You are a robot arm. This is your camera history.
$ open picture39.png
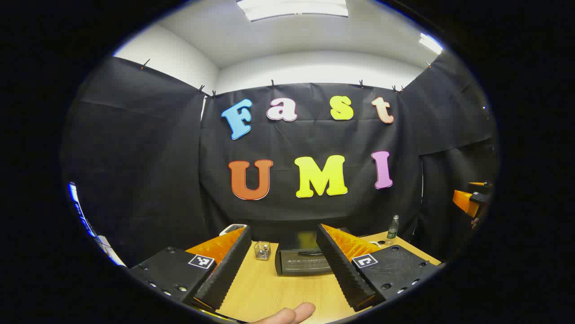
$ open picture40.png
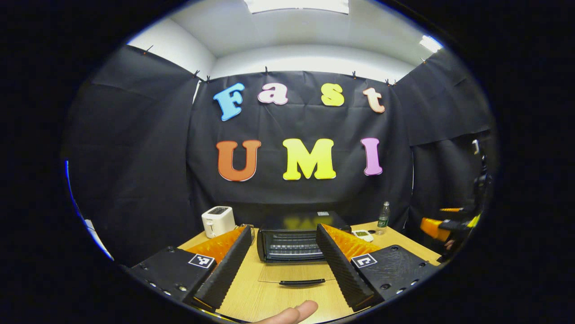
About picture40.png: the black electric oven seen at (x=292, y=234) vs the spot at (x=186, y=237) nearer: the black electric oven seen at (x=292, y=234)
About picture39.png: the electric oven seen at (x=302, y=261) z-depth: 410 millimeters
